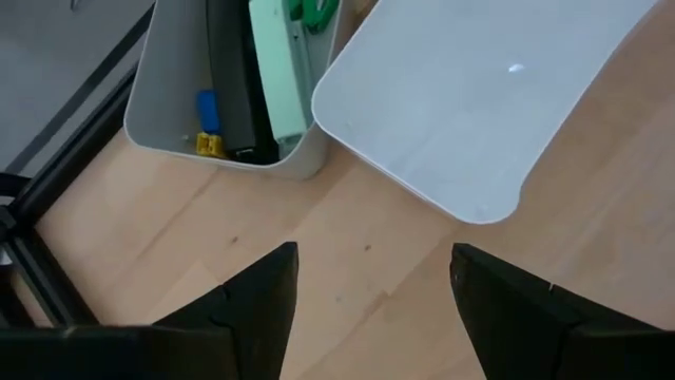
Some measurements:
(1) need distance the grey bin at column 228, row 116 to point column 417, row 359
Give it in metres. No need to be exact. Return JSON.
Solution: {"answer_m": 0.24}
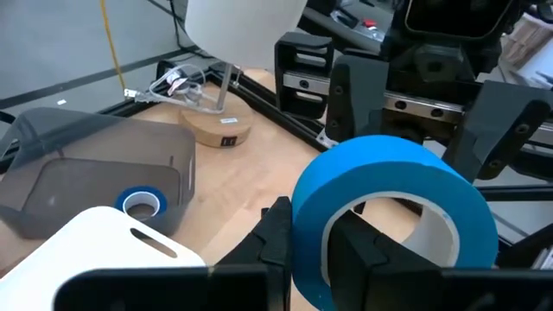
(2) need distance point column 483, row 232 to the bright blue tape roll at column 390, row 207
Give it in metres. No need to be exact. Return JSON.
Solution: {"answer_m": 0.51}
